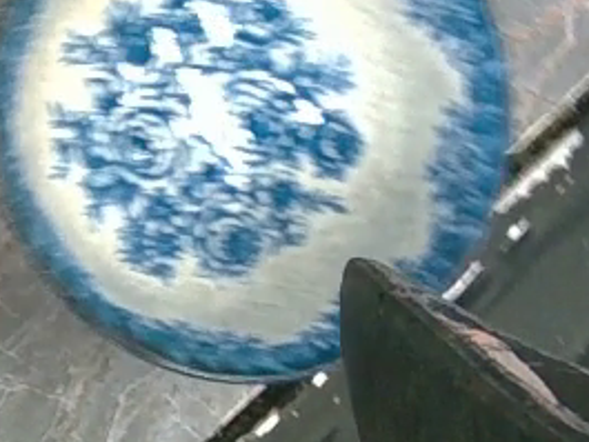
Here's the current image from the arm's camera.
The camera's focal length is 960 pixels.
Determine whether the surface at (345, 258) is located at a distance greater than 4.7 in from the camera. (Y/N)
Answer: Y
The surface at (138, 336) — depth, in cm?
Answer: about 20.0 cm
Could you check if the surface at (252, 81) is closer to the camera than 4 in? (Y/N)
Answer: N
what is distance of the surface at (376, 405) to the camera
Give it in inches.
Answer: about 5.4 in
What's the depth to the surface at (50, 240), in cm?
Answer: about 20.1 cm
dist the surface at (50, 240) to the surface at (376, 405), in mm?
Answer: about 91 mm
